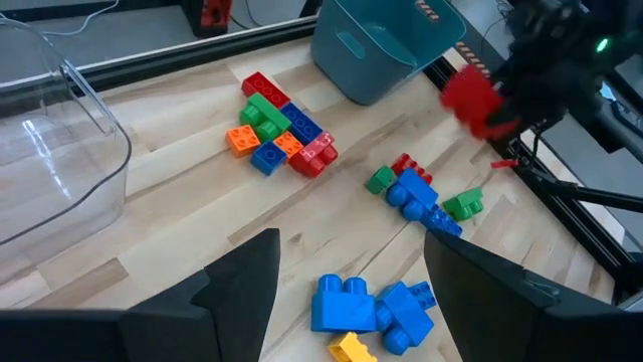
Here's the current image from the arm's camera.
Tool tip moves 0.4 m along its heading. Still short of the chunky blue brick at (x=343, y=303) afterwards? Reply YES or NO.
NO
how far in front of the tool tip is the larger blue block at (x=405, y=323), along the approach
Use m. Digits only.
0.196
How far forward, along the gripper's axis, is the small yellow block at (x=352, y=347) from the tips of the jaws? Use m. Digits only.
0.157
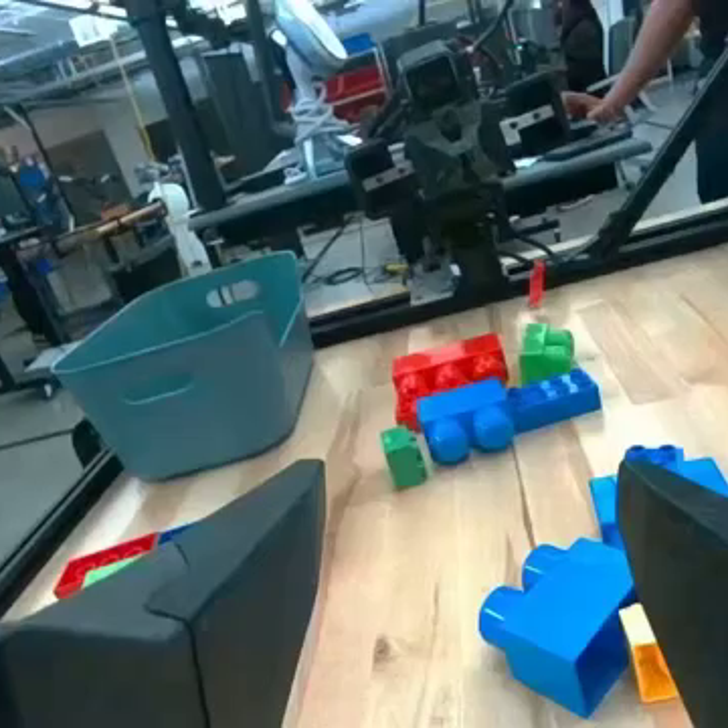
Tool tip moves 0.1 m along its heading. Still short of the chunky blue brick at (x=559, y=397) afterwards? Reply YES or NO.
YES
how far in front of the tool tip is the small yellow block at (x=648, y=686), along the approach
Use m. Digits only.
0.099
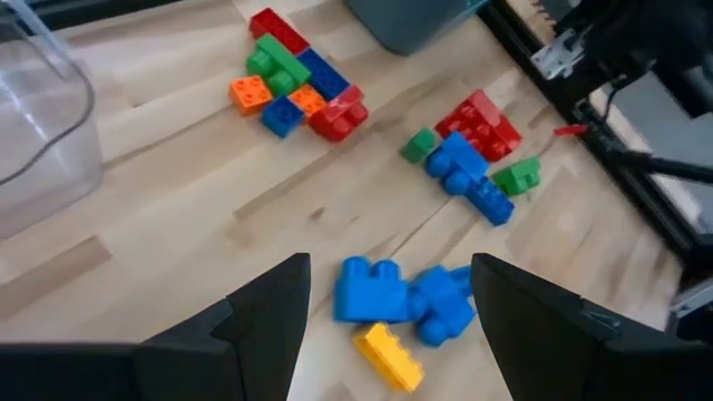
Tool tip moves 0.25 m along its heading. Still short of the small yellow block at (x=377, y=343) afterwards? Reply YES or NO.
NO
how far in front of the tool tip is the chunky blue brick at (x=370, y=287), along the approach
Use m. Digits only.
0.188
